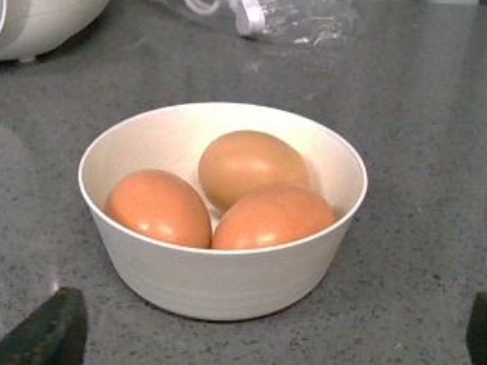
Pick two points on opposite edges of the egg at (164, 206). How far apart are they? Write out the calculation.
True size ≈ 4.2 cm
Edges: (115, 187), (209, 224)
Size in pixels = √((209 − 115)² + (224 − 187)²) = 101 px
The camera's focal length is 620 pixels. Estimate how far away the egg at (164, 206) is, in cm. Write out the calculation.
Depth = focal length × true size ÷ size in pixels = 620 × 4.2 ÷ 101 = 25.8 cm
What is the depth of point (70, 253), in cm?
27.7
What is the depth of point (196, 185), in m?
0.304
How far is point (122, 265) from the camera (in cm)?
23.9
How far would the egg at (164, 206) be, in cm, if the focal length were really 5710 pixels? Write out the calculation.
Depth = focal length × true size ÷ size in pixels = 5710 × 4.2 ÷ 101 = 237.4 cm
